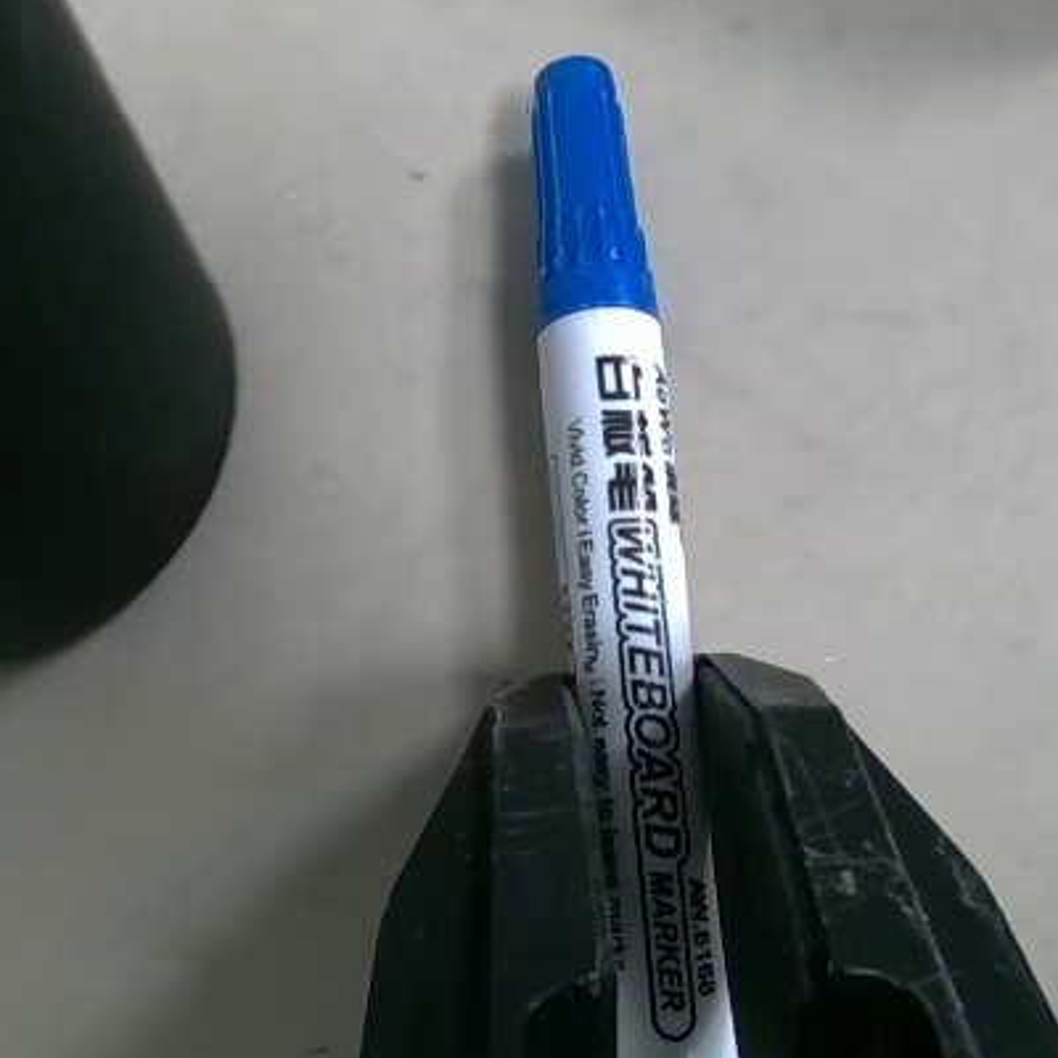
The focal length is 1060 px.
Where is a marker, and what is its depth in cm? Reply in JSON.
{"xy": [601, 342], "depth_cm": 10.5}
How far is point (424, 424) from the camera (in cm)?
12.3
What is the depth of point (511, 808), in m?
0.074
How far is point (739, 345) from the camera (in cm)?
12.6
